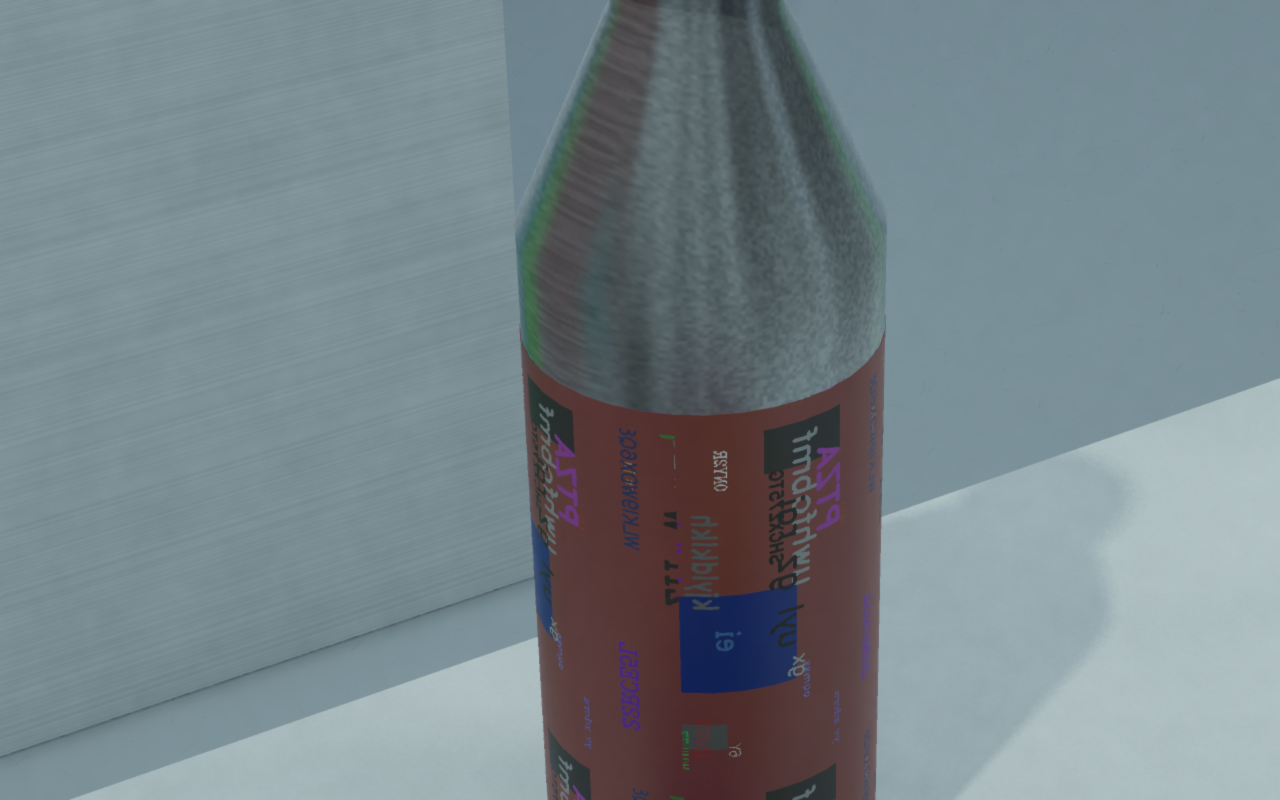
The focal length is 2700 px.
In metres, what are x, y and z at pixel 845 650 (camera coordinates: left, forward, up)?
(-0.033, 0.440, -0.041)

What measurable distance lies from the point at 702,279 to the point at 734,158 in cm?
1.8

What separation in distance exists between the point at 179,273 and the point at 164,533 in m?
0.174

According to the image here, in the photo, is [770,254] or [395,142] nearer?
[770,254]

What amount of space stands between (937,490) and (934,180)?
489 mm

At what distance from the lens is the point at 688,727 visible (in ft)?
1.429

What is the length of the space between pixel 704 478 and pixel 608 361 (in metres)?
0.024

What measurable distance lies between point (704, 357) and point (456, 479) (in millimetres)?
1355

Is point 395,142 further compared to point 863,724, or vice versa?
point 395,142

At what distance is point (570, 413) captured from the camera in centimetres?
41.5

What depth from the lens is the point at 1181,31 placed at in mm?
2574

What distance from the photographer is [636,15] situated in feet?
1.289

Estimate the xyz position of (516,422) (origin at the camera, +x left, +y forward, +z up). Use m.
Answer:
(0.080, 1.751, -0.015)

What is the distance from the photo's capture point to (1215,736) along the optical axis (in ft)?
1.676

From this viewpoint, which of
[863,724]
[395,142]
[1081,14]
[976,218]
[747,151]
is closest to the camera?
[747,151]

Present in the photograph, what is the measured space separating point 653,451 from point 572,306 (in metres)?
0.026

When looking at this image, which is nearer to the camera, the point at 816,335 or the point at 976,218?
the point at 816,335

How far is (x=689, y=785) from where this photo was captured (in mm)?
442

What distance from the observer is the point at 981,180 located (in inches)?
91.13

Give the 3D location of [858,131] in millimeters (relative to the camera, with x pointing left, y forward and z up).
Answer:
(-194, 2405, 239)

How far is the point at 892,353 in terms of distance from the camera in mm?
2066

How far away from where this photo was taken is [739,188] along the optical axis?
0.394 metres

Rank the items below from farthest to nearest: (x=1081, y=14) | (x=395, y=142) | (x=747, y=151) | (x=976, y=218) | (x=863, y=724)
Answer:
(x=1081, y=14)
(x=976, y=218)
(x=395, y=142)
(x=863, y=724)
(x=747, y=151)
